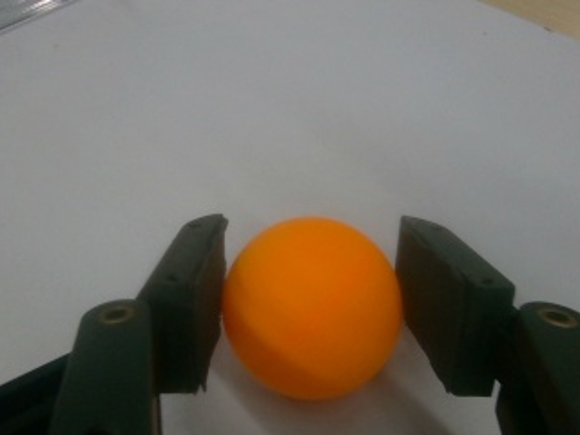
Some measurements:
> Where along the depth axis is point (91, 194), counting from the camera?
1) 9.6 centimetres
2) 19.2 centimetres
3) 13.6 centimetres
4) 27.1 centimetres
3) 13.6 centimetres
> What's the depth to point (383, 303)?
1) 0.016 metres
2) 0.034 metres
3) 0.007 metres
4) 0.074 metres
4) 0.074 metres
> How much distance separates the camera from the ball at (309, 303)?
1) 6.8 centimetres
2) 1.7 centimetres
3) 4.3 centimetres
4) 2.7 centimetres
1) 6.8 centimetres
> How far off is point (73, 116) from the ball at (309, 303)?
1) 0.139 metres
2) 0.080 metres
1) 0.139 metres
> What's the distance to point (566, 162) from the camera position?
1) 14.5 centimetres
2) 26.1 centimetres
1) 14.5 centimetres
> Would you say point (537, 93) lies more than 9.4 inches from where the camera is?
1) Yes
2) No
2) No
